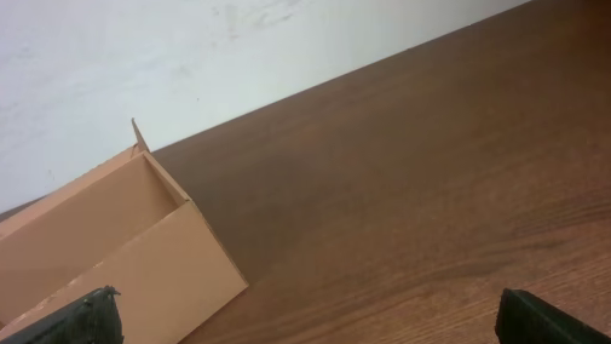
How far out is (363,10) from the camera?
574 mm

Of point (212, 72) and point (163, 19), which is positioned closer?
point (163, 19)

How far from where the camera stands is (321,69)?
61.4 centimetres

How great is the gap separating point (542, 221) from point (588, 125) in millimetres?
131

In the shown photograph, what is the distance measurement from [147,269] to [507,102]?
1.282 feet

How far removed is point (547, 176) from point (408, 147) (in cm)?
13.7

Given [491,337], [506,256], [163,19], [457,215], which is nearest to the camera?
[491,337]

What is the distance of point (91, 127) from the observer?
601 mm

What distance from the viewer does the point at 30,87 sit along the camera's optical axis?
55.4cm

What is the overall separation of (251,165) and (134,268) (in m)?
0.247

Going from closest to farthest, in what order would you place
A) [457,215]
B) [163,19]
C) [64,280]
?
1. [457,215]
2. [64,280]
3. [163,19]

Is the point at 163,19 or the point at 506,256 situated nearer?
the point at 506,256

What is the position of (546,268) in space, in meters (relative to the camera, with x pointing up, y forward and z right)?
(-0.065, 0.262, 0.163)

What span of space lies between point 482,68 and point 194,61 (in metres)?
0.399

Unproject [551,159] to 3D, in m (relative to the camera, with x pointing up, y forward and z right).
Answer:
(0.011, 0.336, 0.214)

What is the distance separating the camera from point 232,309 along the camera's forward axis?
12.88 inches

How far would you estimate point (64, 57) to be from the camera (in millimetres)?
542

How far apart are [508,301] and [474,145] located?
32.3cm

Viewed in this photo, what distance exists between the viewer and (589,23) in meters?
0.497

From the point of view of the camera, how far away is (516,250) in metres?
0.280

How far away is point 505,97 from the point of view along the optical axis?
0.431 metres

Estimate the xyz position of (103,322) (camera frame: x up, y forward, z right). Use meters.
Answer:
(-0.034, 0.089, -0.045)

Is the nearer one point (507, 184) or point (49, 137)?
point (507, 184)
